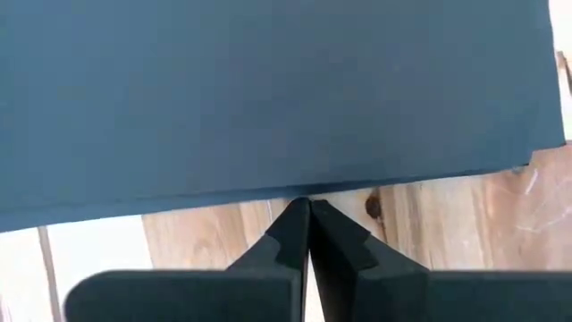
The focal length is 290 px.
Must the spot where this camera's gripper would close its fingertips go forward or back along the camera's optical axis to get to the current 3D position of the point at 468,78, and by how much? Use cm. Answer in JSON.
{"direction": "back", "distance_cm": 1.9}

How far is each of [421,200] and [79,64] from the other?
136mm

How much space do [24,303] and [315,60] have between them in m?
0.17

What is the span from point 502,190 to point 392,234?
1.53 inches

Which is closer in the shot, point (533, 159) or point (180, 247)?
point (533, 159)

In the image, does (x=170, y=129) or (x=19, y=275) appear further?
(x=19, y=275)

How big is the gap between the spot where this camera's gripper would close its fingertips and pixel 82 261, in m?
0.10

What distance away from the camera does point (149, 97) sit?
106mm

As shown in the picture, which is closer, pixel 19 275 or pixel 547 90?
pixel 547 90

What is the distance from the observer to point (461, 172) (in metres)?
0.10

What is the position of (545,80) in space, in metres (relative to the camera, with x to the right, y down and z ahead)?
(0.081, -0.026, 0.090)

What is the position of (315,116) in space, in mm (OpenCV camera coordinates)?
(10, -15, 97)

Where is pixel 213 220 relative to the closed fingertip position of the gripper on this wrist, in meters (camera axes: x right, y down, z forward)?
(-0.039, 0.004, 0.005)

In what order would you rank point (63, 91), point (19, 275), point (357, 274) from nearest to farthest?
point (357, 274), point (63, 91), point (19, 275)

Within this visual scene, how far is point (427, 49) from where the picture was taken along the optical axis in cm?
9.1

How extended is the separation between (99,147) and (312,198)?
3.27 inches

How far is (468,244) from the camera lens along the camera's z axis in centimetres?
9.9

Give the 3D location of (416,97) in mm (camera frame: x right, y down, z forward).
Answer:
(42, -21, 92)

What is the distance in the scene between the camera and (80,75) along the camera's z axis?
4.30 inches

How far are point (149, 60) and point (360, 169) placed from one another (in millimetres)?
85

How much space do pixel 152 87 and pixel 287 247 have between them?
0.08 metres

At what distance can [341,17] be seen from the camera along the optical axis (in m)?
0.10

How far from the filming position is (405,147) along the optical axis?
9.5cm

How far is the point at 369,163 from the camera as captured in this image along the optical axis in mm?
98

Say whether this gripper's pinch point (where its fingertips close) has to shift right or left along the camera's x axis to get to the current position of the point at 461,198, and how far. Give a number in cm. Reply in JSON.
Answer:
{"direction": "right", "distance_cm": 5.0}

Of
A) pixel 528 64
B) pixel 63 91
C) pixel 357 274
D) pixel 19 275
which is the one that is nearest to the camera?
pixel 357 274

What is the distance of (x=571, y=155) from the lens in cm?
9.2
